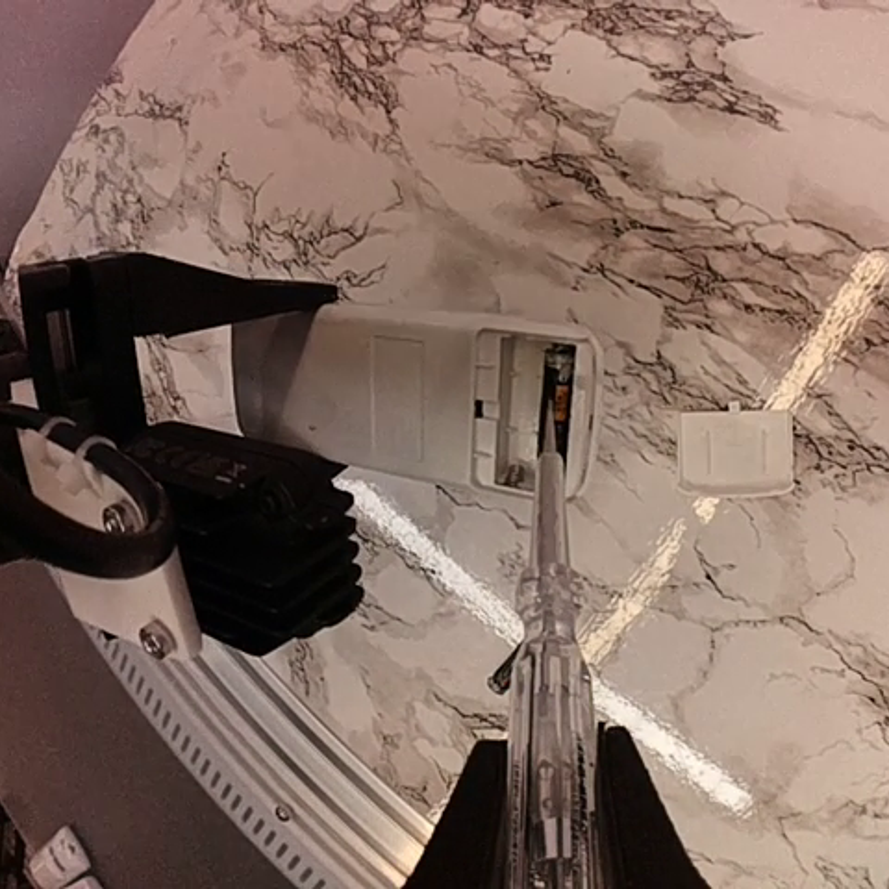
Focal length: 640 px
Q1. To pick up the small white squarish battery cover at pixel column 736, row 452, how wide is it across?
A1. Roughly 1.9 inches

Q2. Tell me how far into the scene the small white squarish battery cover at pixel column 736, row 452 sits, measured from the camera.
A2. Roughly 10.1 inches

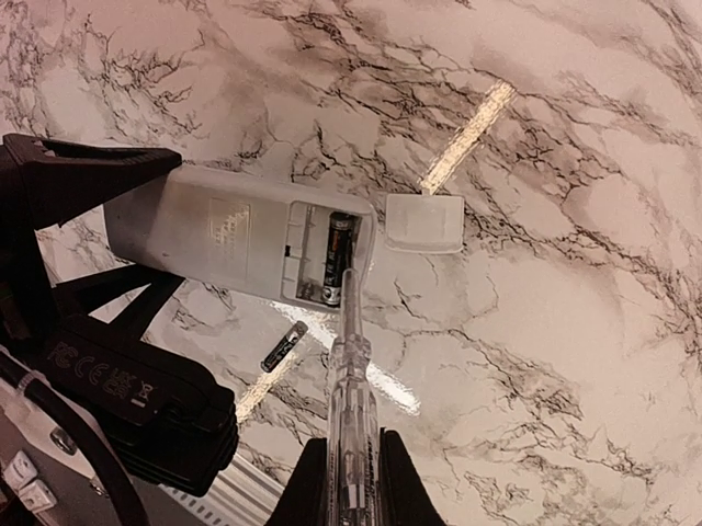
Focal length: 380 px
Q3. Tell me how far into the scene the small white squarish battery cover at pixel column 422, row 224 sits, measured from the camera.
A3. Roughly 9.1 inches

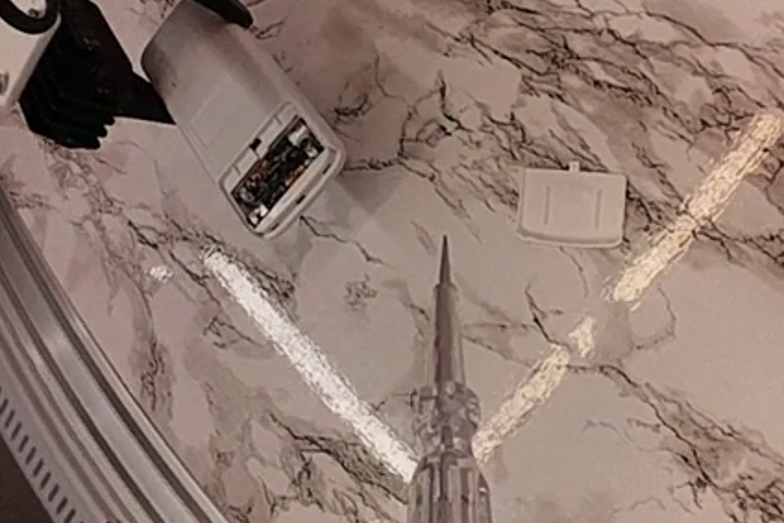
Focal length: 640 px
Q4. Tell me how far into the scene the small white squarish battery cover at pixel column 572, row 206 sits, measured from the camera.
A4. Roughly 11.3 inches

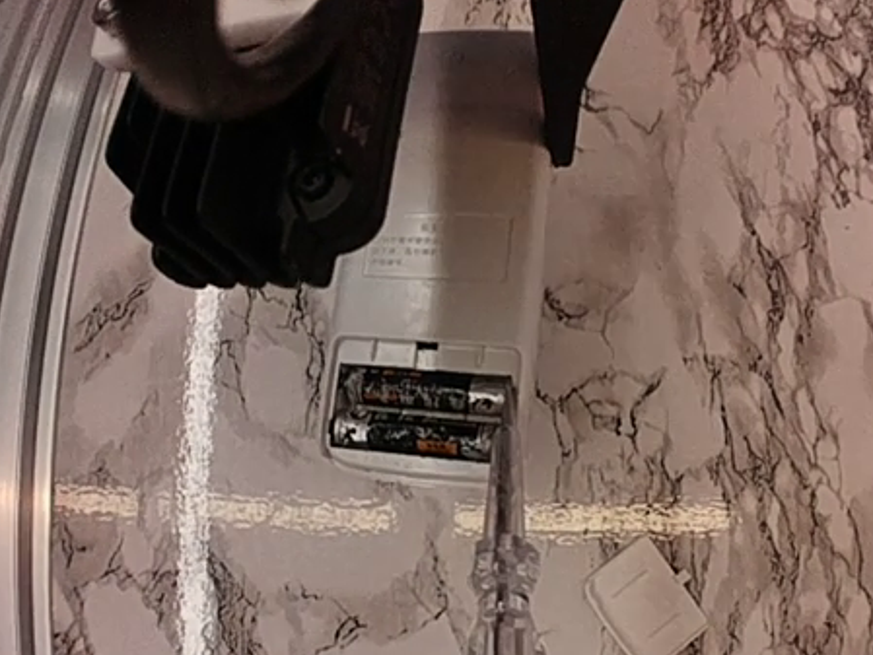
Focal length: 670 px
Q5. Tell me how far into the scene the small white squarish battery cover at pixel column 638, row 597 sits, measured from the camera.
A5. Roughly 9.9 inches

